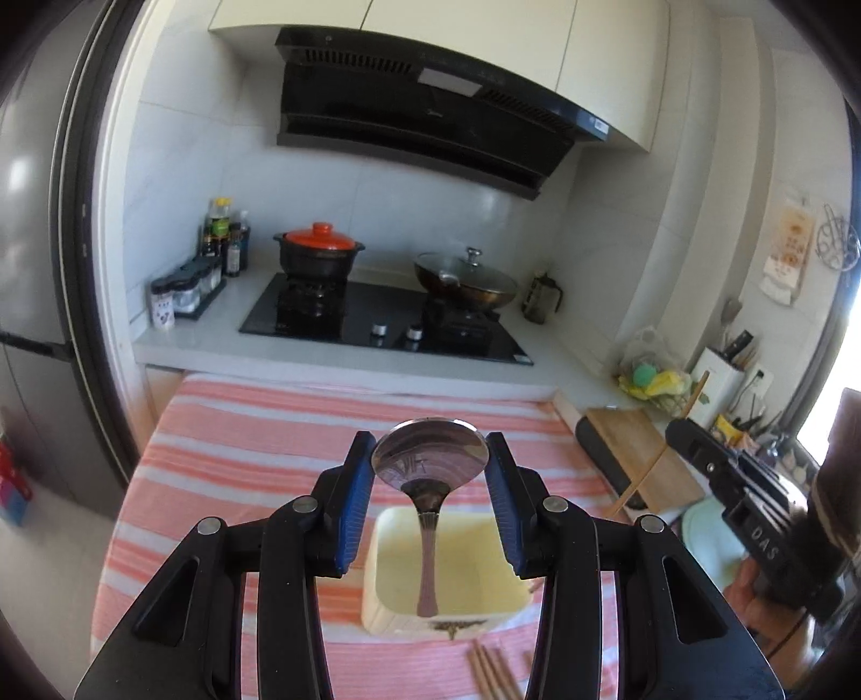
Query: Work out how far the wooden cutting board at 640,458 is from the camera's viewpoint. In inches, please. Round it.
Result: 23 in
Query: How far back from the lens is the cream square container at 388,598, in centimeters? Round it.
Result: 32 cm
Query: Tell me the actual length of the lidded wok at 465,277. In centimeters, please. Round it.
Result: 30 cm
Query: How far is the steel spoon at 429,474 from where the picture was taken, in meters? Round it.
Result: 0.10 m
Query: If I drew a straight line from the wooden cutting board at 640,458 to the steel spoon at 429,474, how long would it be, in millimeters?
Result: 687 mm
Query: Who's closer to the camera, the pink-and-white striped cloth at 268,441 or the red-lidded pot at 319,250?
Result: The pink-and-white striped cloth
